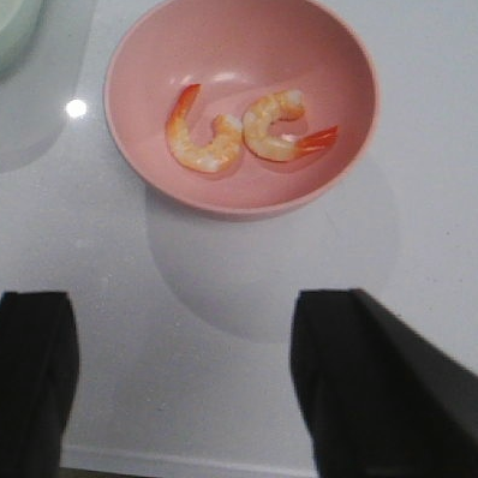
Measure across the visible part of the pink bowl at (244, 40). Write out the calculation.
Physical size ~ 13.2 cm
Edge pixels: (123, 39), (358, 156)
Size in the image = sqrt((358 - 123)**2 + (156 - 39)**2) = 263 px
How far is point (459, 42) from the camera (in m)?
0.374
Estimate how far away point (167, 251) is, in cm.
32.2
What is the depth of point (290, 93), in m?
0.338
